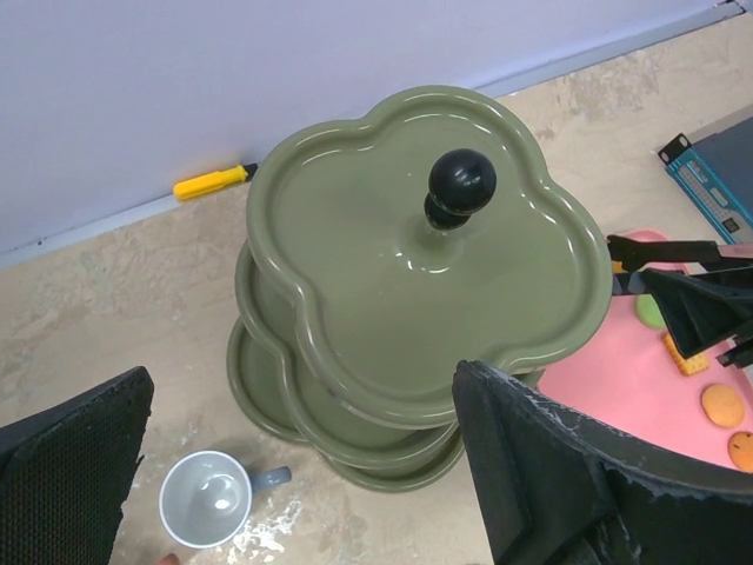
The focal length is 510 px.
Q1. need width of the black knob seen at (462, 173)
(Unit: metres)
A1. 0.028 m

